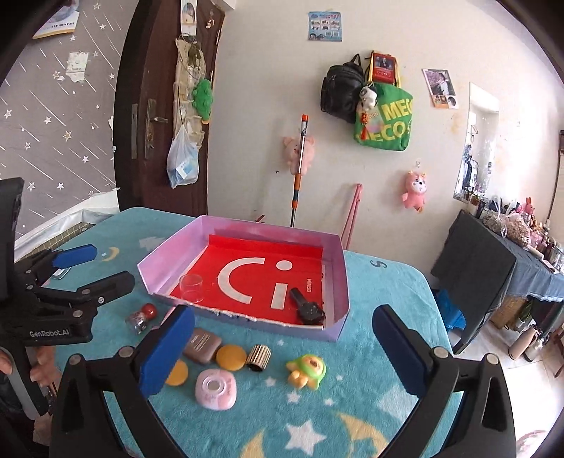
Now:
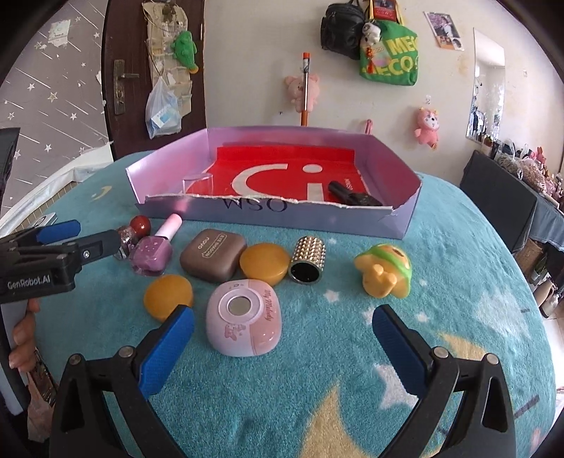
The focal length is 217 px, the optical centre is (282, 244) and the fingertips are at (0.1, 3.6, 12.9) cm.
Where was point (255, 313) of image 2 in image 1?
[221, 391]
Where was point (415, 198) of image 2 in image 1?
[343, 320]
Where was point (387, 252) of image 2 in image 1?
[305, 364]
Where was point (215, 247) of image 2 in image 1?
[202, 344]
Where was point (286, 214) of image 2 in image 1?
[250, 324]
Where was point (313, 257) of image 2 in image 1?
[260, 360]
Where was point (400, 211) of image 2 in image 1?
[331, 328]
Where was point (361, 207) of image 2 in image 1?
[300, 326]
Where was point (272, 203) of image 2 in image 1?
[240, 318]
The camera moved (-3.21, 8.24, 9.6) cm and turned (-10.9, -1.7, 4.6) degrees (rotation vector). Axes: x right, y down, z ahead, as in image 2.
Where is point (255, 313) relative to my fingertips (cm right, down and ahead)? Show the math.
Match in image 1: (221, 391)
Lens distortion: too large to triangulate
Estimated depth: about 11.3 cm
Right of the camera = (x - centre x) * depth / focal length = (255 - 282) * 11.3 / 217 = -1.4 cm
Down from the camera = (y - centre y) * depth / focal length = (313 - 244) * 11.3 / 217 = 3.6 cm
Offset = (right, down, depth) - fingertips = (-1.4, 3.6, 11.3) - (0.1, 3.6, 12.9) = (-1.5, 0.0, -1.6) cm
Is that point where the fingertips would close? yes
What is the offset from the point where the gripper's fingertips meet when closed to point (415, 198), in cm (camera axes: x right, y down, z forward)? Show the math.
Match in image 1: (343, 320)
Lens distortion: too large to triangulate
Estimated depth: about 16.9 cm
Right of the camera: about 12.2 cm
Down from the camera: about -4.2 cm
Offset = (right, down, depth) - fingertips = (12.2, -4.2, 16.9) - (0.1, 3.6, 12.9) = (12.1, -7.8, 4.0) cm
Is that point where the fingertips would close? no
